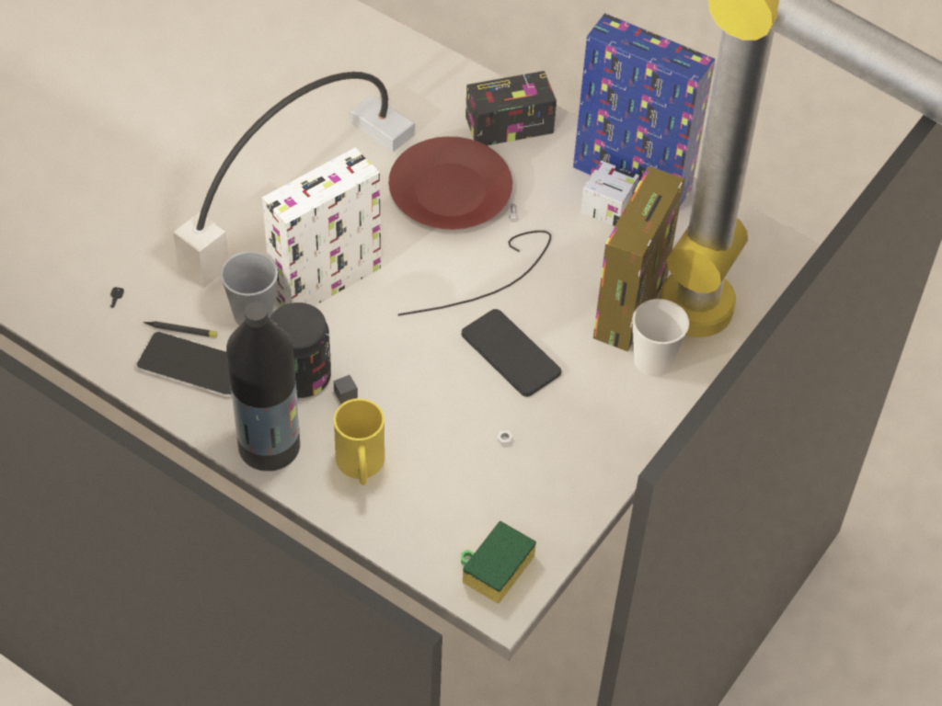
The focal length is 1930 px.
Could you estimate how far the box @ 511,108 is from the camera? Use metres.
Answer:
3.0
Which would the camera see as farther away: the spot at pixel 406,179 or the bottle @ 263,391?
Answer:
spot at pixel 406,179
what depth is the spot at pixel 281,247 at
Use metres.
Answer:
2.8
